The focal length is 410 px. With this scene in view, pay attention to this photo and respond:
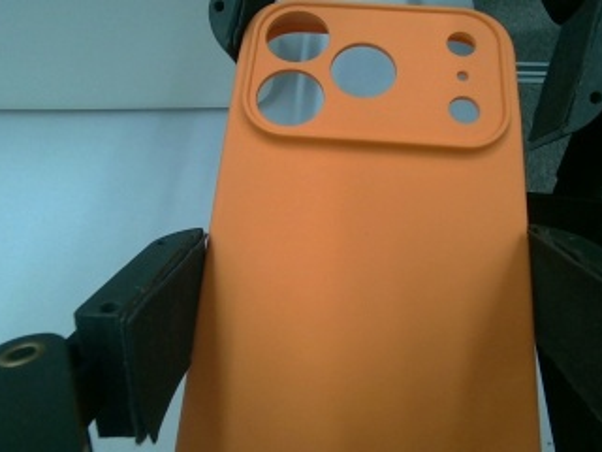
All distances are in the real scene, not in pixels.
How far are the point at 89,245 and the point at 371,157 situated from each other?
0.184m

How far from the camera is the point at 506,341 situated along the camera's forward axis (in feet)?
0.258

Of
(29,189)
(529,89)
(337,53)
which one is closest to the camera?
(337,53)

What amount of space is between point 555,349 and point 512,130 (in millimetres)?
49

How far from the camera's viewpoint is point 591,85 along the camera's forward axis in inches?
3.91

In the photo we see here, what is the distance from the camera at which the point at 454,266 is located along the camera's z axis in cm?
8.4

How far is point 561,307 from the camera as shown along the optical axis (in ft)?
0.237

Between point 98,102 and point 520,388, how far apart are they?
271mm

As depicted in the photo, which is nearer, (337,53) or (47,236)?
(337,53)

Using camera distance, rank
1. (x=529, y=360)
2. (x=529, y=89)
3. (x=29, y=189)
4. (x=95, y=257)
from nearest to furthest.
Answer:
(x=529, y=360)
(x=95, y=257)
(x=29, y=189)
(x=529, y=89)

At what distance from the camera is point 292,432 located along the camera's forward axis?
77 mm

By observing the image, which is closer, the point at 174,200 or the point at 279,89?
the point at 174,200

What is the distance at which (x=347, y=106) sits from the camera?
0.095 metres

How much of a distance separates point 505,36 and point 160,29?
6.72 inches

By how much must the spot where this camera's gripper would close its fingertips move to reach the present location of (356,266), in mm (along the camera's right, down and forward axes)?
(-4, 1, -28)

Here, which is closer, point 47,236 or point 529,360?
point 529,360

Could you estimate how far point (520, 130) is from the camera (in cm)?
9.2

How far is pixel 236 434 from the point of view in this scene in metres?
0.078

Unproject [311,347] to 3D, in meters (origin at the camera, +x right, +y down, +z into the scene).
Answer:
(0.002, 0.024, 0.081)

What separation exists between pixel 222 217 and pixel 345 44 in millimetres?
53

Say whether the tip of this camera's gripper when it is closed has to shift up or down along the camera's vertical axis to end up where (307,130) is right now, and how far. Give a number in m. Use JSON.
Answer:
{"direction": "up", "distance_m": 0.029}

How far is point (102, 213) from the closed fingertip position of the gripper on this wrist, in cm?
17.2

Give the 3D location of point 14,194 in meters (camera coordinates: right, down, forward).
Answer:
(-0.166, -0.018, 0.244)

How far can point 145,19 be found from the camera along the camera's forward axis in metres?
0.203

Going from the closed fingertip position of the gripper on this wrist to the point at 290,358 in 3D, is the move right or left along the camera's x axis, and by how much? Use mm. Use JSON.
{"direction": "left", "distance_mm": 18}

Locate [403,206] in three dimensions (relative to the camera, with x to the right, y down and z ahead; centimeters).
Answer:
(2.2, -0.4, 8.8)
